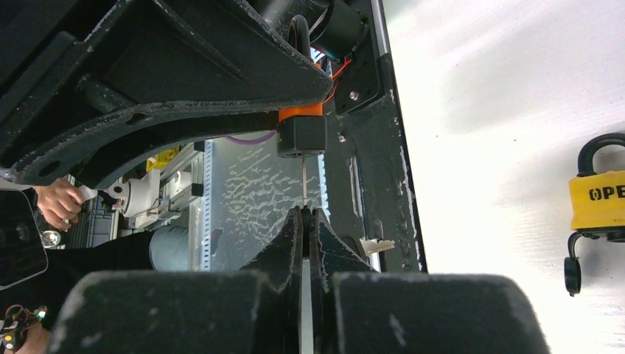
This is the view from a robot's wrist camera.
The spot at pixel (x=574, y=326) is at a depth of 0.21 m.
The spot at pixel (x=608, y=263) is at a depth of 0.20 m.
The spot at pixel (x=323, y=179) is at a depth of 0.42 m.
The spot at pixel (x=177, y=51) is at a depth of 0.12 m.
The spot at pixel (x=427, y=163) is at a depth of 0.31 m.
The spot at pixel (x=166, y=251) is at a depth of 0.88 m.
